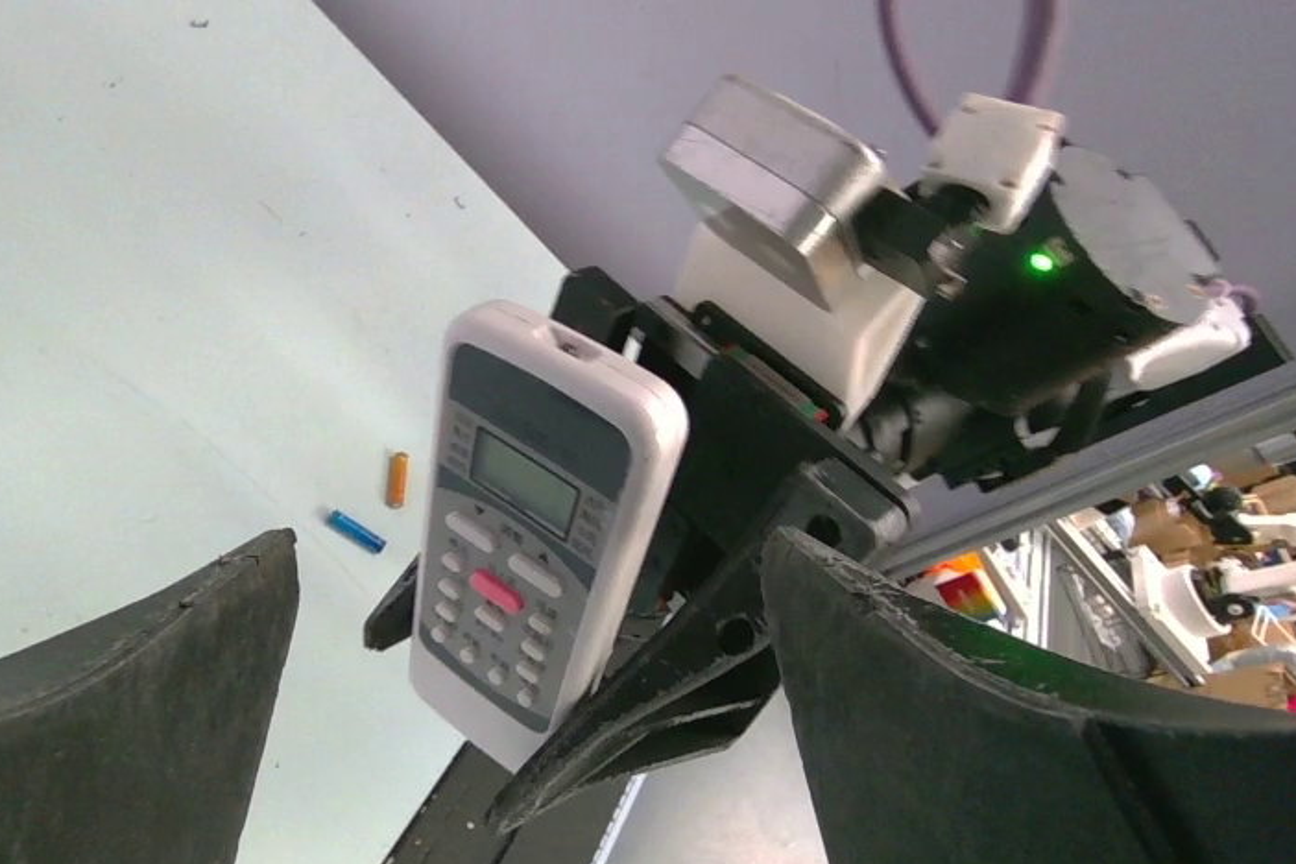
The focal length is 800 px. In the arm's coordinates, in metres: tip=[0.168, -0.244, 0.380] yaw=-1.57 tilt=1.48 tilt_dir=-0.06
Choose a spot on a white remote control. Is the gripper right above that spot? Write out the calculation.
White remote control: pixel (564, 423)
Spot straight below the gripper: (153, 817)
Gap right in the picture ≈ -0.003 m
Gap up in the picture ≈ 0.017 m
Picture right, in the arm's axes = (cos(yaw), sin(yaw)) = (cos(-1.57), sin(-1.57)) = (0.001, -1.000)
Picture up, in the arm's axes = (-sin(yaw), cos(yaw)) = (1.000, 0.001)
Move = gap right × picture right + gap up × picture up = -0.003 × (0.001, -1.000) + 0.017 × (1.000, 0.001) = (0.017, 0.003) m
Target = tip + move = (0.168, -0.244) + (0.017, 0.003) = (0.185, -0.241) m
Distance to move = √(0.017² + 0.003²) = 0.017 m
Lined up (within 0.02 m)? 0.017 < 0.02, so yes
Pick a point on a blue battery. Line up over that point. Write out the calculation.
Blue battery: pixel (340, 521)
Spot straight below the gripper: (153, 817)
Gap right in the picture ≈ 0.074 m
Gap up in the picture ≈ 0.194 m
Picture right, in the arm's axes = (cos(yaw), sin(yaw)) = (cos(-1.57), sin(-1.57)) = (0.001, -1.000)
Picture up, in the arm's axes = (-sin(yaw), cos(yaw)) = (1.000, 0.001)
Move = gap right × picture right + gap up × picture up = 0.074 × (0.001, -1.000) + 0.194 × (1.000, 0.001) = (0.194, -0.074) m
Target = tip + move = (0.168, -0.244) + (0.194, -0.074) = (0.362, -0.318) m
Distance to move = √(0.194² + (-0.074)²) = 0.208 m
Lined up already (within 0.02 m)? 0.208 ≥ 0.02, so no
